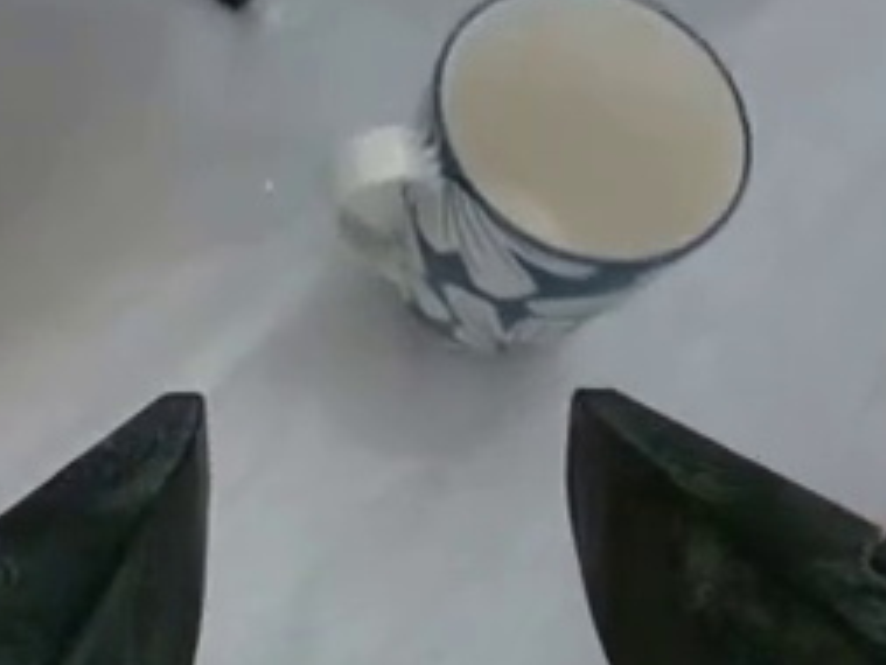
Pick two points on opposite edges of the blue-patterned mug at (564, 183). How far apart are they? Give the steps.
Physical size ~ 7.6 cm
Edge pixels: (439, 58), (652, 271)
Apparent size = sqrt((652 - 439)**2 + (271 - 58)**2) = 301 px
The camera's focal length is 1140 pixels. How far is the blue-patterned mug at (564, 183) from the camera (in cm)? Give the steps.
Distance = focal length * physical size / apparent size = 1140 * 7.6 / 301 = 28.8 cm
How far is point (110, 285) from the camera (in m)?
0.37
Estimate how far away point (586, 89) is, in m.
0.30
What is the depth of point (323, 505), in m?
0.35
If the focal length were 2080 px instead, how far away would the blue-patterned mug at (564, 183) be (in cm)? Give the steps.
Distance = focal length * physical size / apparent size = 2080 * 7.6 / 301 = 52.5 cm
